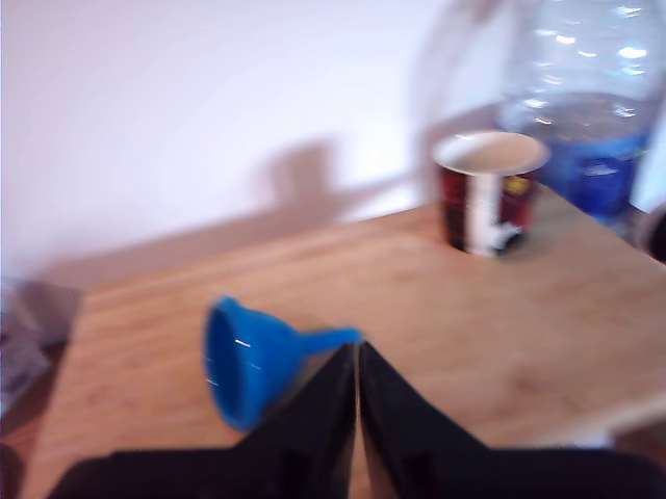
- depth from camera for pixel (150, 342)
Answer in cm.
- 31.8 cm
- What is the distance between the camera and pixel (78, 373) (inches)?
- 11.9 in
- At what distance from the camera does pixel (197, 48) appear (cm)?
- 37.4 cm
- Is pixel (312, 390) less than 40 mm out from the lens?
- No
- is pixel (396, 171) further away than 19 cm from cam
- Yes
